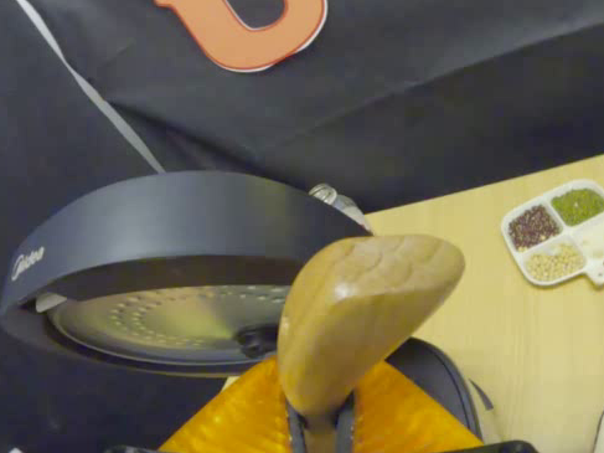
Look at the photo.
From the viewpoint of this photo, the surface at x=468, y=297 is 49.1 centimetres away.
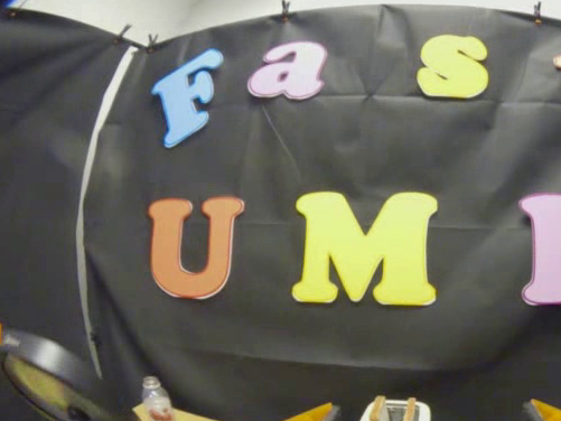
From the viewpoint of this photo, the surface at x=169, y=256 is 104.6 centimetres away.
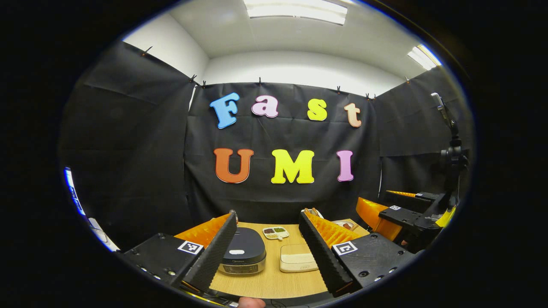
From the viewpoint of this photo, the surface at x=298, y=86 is 109.8 centimetres away.
